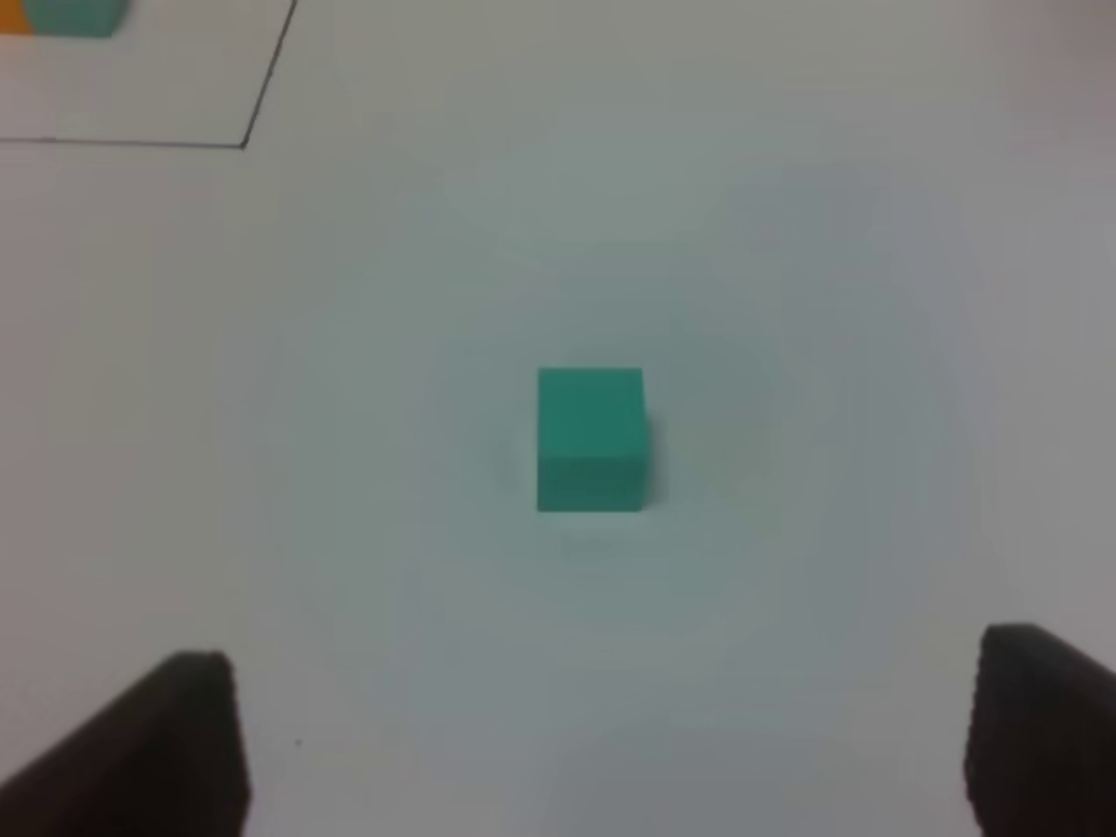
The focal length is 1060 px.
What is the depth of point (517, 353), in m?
0.45
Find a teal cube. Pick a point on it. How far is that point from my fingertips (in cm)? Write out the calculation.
Where the fingertips would meet: at (583, 684), depth ~ 12.0 cm
Teal cube: at (595, 431), depth ~ 38.7 cm
Ahead = object depth - fingertip depth = 38.7 - 12.0 = 26.7 cm
Right of the fingertips ~ 1.0 cm
Down from the fingertips ~ -2.6 cm
Total distance = sqrt(ahead**2 + right**2 + down**2) = sqrt(26.7**2 + 1.0**2 + (-2.6)**2) = 26.8 cm
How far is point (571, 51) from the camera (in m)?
0.59
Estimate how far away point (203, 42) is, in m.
0.58
